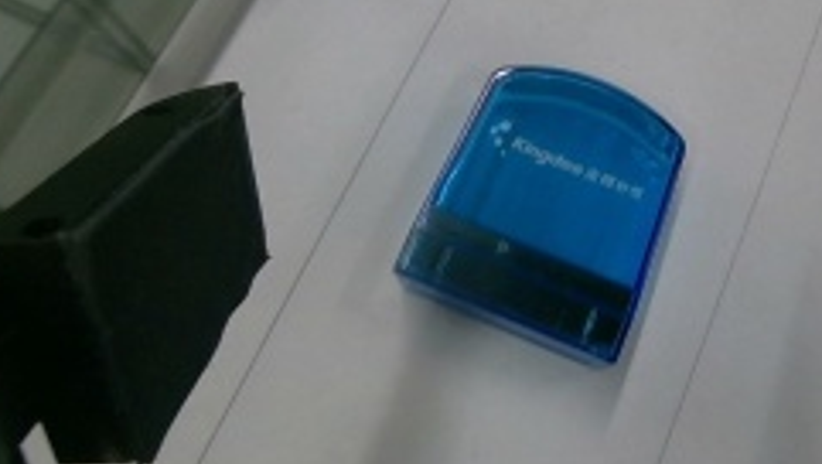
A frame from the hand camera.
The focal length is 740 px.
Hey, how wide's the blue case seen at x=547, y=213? 4.9cm
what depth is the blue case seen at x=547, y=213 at 16.1cm
